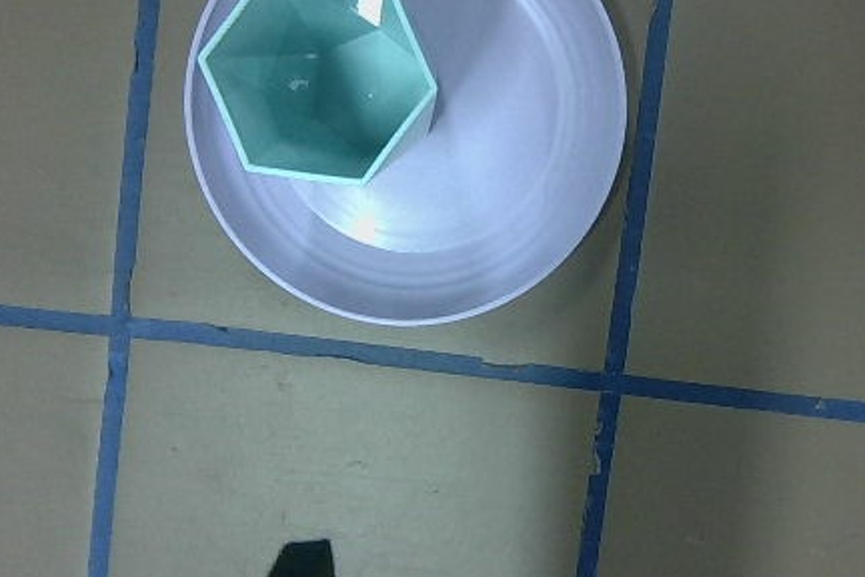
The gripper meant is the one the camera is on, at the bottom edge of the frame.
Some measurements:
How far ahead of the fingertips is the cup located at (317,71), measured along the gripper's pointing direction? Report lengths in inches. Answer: 11.5 inches
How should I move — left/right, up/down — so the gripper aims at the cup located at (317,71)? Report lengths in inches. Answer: 4.7 inches to the left / 3.8 inches up
